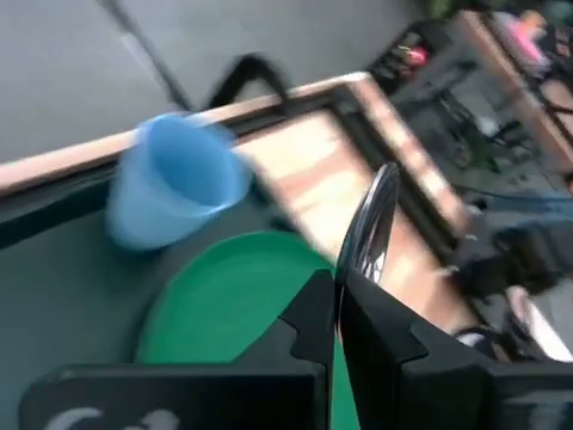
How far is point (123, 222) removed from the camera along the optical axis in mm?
303

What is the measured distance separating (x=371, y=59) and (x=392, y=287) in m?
2.80

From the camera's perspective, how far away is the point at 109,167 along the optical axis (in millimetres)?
333

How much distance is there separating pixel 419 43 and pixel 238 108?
243.2 centimetres

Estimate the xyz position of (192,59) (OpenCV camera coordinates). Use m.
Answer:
(-0.432, -0.721, 1.805)

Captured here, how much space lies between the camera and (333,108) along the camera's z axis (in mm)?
607

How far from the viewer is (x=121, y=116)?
56.59 inches

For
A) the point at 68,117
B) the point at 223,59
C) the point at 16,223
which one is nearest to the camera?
the point at 16,223

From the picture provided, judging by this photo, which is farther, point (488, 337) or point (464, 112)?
point (464, 112)

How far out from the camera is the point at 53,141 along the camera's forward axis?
49.39 inches

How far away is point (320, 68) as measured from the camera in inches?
96.24

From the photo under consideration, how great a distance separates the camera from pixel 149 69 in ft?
5.31

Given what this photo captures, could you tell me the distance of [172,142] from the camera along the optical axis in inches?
11.68

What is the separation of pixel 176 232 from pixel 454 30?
6.292ft

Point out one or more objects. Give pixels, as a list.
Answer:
- silver bowl (375,209)

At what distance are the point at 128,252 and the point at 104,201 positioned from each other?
48 millimetres

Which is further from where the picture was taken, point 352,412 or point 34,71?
point 34,71

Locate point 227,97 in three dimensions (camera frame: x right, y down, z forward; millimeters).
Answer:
(-78, -157, 520)
